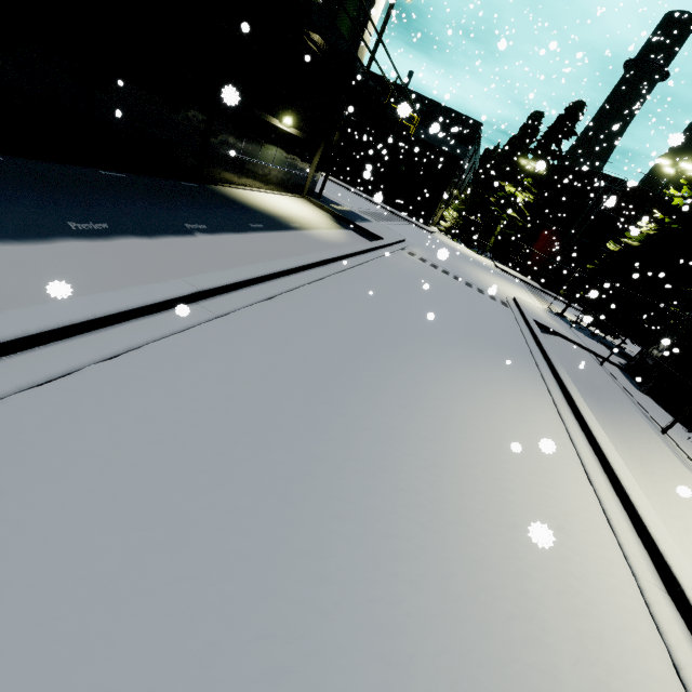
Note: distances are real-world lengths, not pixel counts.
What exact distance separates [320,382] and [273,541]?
2425 millimetres

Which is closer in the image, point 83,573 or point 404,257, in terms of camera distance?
point 83,573

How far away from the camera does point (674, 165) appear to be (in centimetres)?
1984

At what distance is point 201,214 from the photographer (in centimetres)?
870

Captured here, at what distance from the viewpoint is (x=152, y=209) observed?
7.57 meters

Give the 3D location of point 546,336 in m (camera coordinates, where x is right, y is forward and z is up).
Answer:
(9.38, 16.19, 0.43)

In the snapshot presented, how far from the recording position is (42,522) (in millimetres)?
2264

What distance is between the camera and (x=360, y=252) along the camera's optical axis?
12.8 m

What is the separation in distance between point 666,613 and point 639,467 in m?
5.16

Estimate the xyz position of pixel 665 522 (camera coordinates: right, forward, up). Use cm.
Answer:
(585, 634, -324)

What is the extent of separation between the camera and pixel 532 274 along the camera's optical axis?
4044cm

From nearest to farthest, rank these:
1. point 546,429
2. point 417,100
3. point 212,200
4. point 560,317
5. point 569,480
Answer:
point 569,480 → point 546,429 → point 212,200 → point 560,317 → point 417,100

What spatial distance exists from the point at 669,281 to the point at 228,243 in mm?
23698

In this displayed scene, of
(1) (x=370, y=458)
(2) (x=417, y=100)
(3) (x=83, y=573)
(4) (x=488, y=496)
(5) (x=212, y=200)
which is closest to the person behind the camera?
(3) (x=83, y=573)

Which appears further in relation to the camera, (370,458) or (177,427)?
(370,458)

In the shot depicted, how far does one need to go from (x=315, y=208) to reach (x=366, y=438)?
50.8 feet

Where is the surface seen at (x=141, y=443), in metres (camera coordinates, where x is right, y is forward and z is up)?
(-1.79, 3.02, -0.85)

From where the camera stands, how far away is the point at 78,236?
555 centimetres

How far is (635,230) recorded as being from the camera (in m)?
5.75

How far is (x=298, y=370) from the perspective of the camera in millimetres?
4980

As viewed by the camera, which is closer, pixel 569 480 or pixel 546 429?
pixel 569 480

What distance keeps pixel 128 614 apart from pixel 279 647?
3.15 ft

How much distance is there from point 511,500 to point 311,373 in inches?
126
